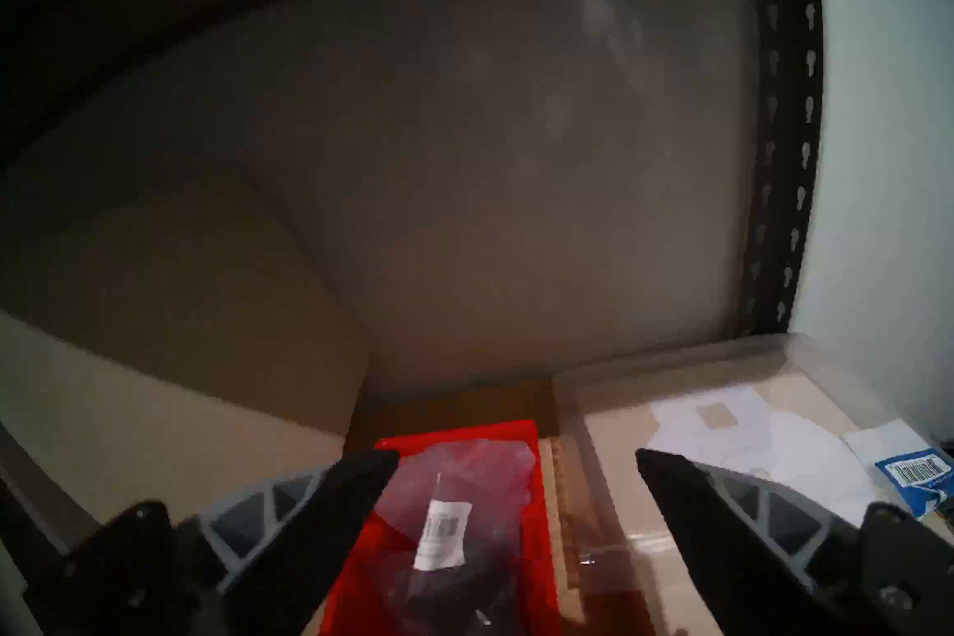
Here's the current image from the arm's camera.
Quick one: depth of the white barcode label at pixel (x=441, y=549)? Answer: 174 mm
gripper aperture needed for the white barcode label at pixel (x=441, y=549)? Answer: 19 mm
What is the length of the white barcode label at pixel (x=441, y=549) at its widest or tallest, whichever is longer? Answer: 30 mm
